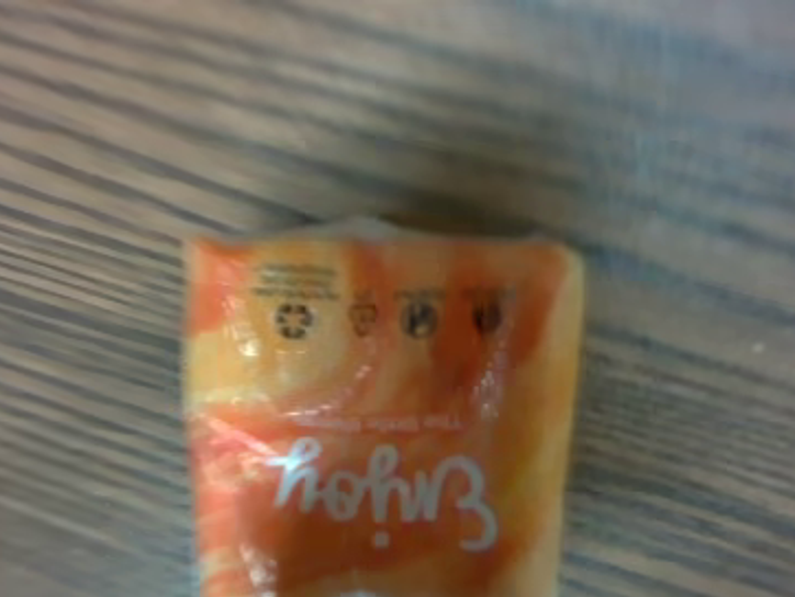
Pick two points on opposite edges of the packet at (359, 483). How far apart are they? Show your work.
True span ≈ 5.0 cm
Opposite edges: (191, 468), (561, 503)
Span in the image = sqrt((561 - 191)^2 + (503 - 468)^2) = 372 px
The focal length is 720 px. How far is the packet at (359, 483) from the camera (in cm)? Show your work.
Depth = focal length * true span / span in the image = 720 * 5.0 / 372 = 9.7 cm
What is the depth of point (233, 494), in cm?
9.4
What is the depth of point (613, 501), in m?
0.12
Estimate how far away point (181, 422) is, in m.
0.13
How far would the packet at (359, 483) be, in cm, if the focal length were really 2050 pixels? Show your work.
Depth = focal length * true span / span in the image = 2050 * 5.0 / 372 = 27.6 cm
